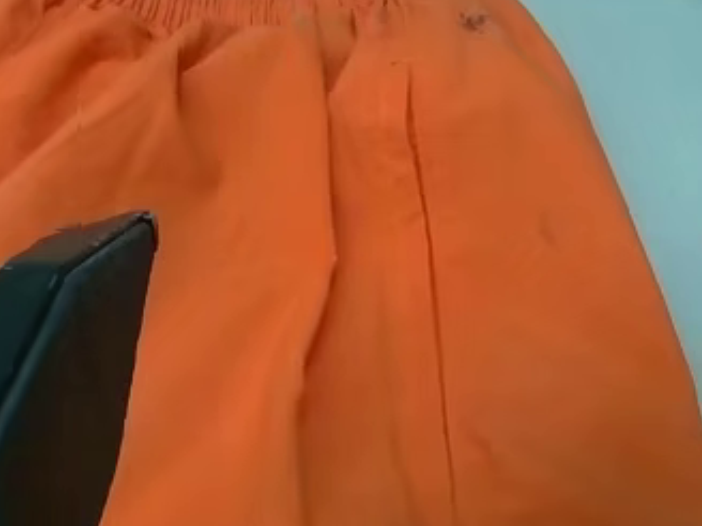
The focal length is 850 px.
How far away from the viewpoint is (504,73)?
0.757ft

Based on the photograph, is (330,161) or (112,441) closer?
(112,441)

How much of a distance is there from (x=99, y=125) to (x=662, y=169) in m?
0.16

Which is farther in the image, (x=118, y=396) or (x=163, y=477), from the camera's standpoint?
(x=163, y=477)

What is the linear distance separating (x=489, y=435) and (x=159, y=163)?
0.349ft

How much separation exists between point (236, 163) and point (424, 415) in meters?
0.08

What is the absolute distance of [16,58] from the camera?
263 mm

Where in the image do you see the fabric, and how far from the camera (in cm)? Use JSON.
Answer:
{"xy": [313, 326], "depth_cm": 19.7}

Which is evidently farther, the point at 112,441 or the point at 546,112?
the point at 546,112

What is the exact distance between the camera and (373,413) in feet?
0.63

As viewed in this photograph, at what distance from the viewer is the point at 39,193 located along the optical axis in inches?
8.09

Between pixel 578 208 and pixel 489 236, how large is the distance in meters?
0.02

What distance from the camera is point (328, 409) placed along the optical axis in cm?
19.0

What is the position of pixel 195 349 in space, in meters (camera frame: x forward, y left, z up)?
(0.195, 0.035, -0.020)

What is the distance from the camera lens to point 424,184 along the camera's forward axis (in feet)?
0.74

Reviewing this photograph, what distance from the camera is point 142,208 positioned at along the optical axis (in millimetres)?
213

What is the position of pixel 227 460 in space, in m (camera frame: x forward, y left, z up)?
(0.179, 0.025, -0.041)

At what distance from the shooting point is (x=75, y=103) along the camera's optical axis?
9.91 inches
